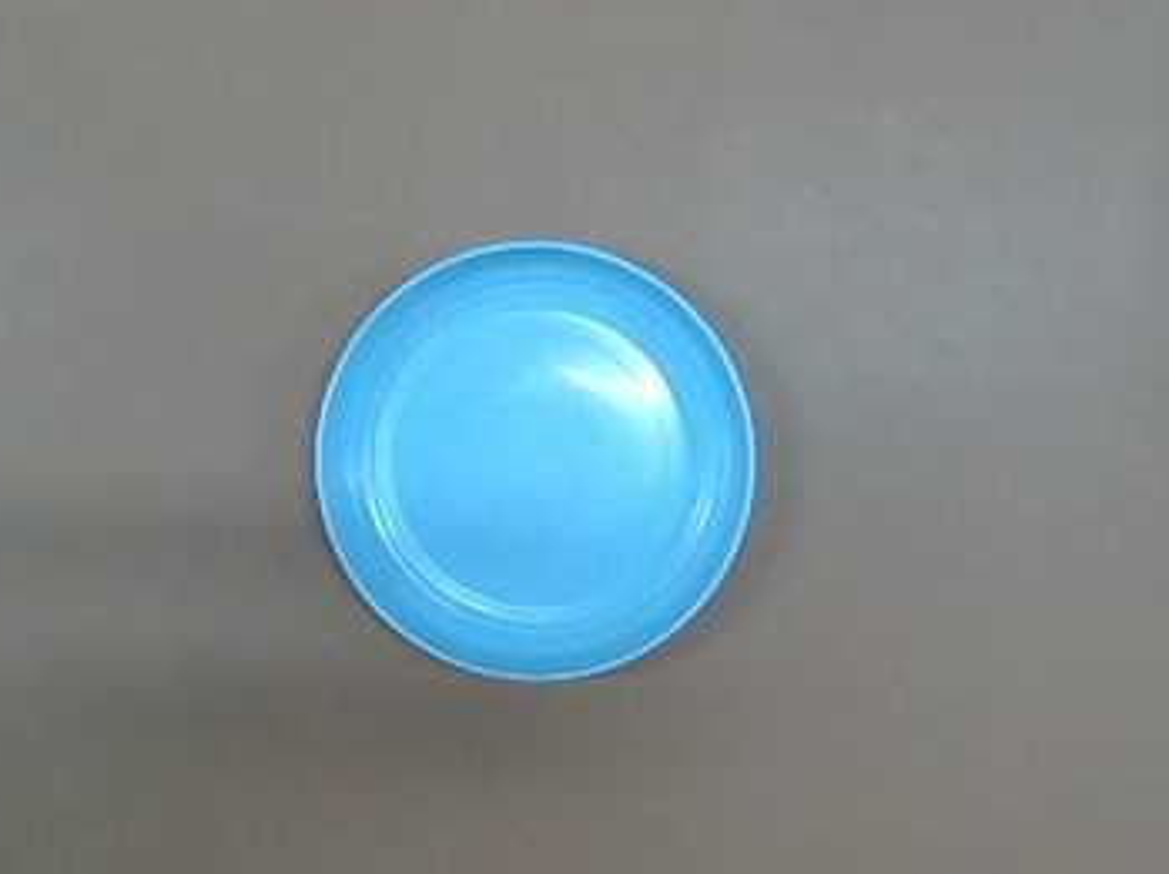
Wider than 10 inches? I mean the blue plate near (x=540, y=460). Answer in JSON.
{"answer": false}
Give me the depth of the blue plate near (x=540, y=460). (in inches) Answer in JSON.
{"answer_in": 24}
